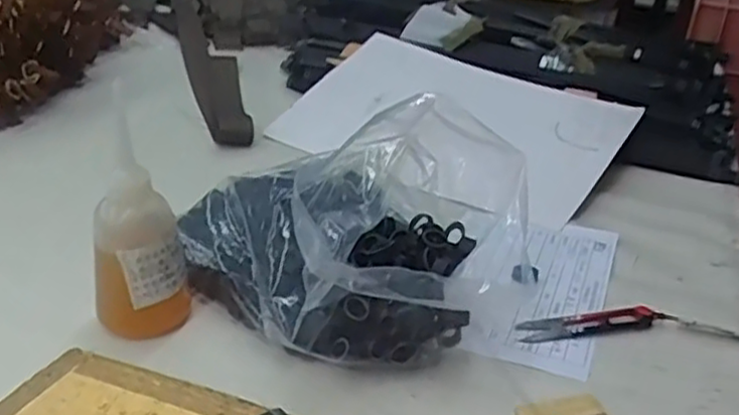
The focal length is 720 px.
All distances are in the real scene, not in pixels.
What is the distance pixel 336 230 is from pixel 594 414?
7.96 inches

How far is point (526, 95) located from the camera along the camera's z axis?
0.871m

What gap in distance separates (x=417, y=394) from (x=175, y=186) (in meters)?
0.411

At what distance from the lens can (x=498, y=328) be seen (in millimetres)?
538

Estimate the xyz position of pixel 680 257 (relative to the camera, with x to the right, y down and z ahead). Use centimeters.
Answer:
(27.2, 4.4, 63.2)

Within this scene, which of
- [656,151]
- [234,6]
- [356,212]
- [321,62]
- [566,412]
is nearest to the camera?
[566,412]

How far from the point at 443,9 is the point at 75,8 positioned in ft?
1.639

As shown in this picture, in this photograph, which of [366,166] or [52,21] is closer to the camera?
[366,166]

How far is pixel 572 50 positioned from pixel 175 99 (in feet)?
1.775

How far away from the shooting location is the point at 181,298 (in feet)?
1.730

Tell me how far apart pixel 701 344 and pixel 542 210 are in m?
0.428

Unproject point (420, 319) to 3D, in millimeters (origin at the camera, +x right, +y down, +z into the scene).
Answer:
(33, 74, 475)

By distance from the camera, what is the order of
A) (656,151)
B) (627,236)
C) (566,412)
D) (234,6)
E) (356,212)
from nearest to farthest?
(566,412)
(356,212)
(627,236)
(656,151)
(234,6)

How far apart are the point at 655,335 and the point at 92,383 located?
40.2 cm

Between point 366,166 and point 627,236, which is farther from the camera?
point 627,236

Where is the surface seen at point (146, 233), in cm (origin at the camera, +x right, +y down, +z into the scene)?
(-15.1, 1.7, 48.9)

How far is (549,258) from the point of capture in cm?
63.6

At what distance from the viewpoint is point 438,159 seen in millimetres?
534

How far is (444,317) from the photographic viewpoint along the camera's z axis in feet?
1.544

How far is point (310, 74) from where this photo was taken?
95.2 cm

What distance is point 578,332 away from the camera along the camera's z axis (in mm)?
539

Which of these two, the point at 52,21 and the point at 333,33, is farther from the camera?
the point at 333,33

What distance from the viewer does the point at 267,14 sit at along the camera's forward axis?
1195 millimetres
